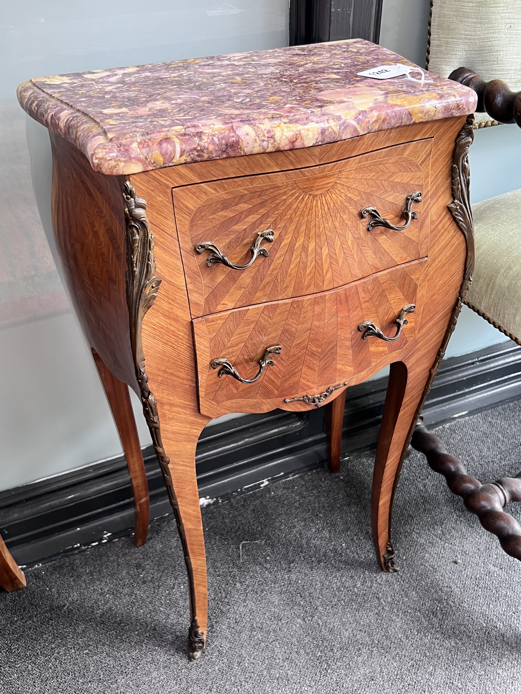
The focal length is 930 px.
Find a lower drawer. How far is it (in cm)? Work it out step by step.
Pixel: (303, 341)
Edges: (199, 381), (424, 289)
Apparent span = sqrt((424 - 199)**2 + (381 - 289)**2) = 243 px
Actual span ~ 28.0 cm
Depth = focal length * actual span / apparent span = 930 * 28.0 / 243 = 107.2 cm
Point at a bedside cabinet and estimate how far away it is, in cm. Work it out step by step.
Pixel: (260, 248)
Edges: (202, 647), (235, 56)
Apparent span = sqrt((235 - 202)**2 + (647 - 56)**2) = 592 px
Actual span ~ 65.2 cm
Depth = focal length * actual span / apparent span = 930 * 65.2 / 592 = 102.4 cm
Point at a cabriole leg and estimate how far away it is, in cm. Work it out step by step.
Pixel: (186, 512)
Edges: (174, 410), (201, 654)
Apparent span = sqrt((201 - 174)**2 + (654 - 410)**2) = 245 px
Actual span ~ 30.4 cm
Depth = focal length * actual span / apparent span = 930 * 30.4 / 245 = 115.4 cm
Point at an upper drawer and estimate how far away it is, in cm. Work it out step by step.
Pixel: (299, 227)
Edges: (183, 260), (426, 191)
Apparent span = sqrt((426 - 183)**2 + (260 - 191)**2) = 253 px
Actual span ~ 27.3 cm
Depth = focal length * actual span / apparent span = 930 * 27.3 / 253 = 100.4 cm
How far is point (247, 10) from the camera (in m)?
1.267
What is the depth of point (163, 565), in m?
1.470
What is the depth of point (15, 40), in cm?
116.1
